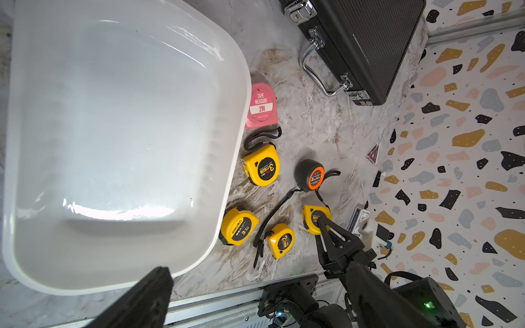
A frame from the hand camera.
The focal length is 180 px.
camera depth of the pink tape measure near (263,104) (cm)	26
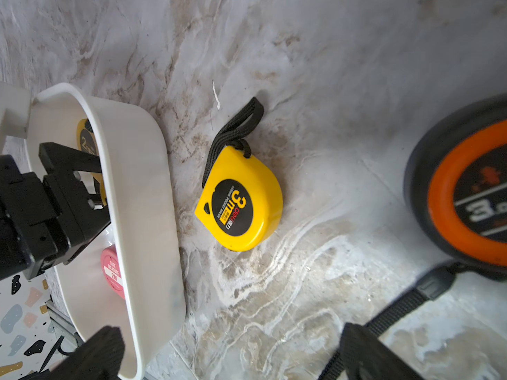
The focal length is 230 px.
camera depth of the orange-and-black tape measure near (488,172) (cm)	7
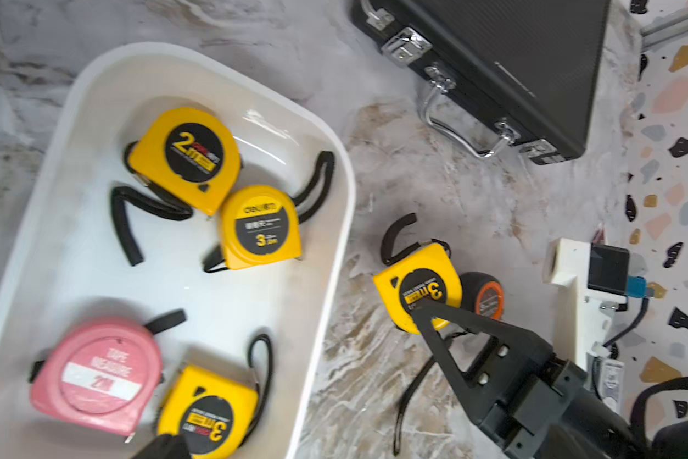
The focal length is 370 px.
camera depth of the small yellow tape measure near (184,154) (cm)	24
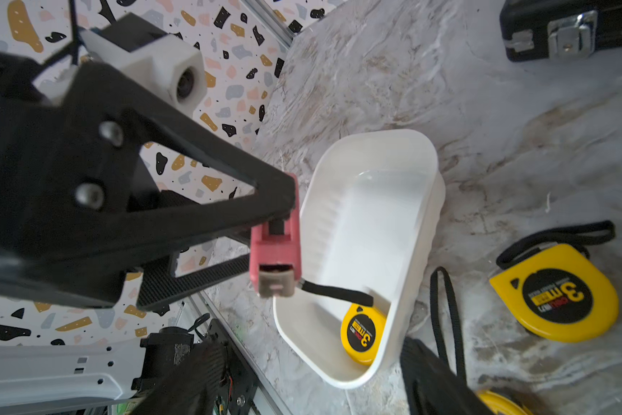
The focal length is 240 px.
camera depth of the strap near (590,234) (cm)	18
